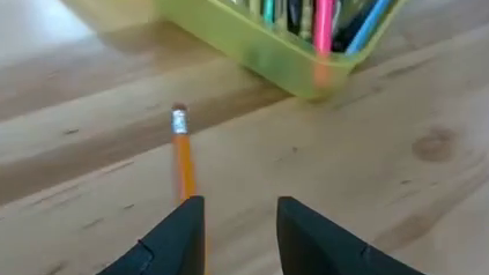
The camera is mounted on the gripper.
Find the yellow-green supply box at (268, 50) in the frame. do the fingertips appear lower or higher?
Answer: In the frame, the fingertips appear lower than the yellow-green supply box at (268, 50).
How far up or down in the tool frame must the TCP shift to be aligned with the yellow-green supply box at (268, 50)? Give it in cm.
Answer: You'd move 3.8 centimeters up.
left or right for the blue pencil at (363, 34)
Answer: Right!
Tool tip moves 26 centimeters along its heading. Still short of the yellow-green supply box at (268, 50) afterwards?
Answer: no
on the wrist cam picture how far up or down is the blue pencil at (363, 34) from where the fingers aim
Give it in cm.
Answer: Nudge it 4.5 centimeters up.
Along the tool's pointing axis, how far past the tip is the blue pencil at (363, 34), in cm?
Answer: 14.6 centimeters.
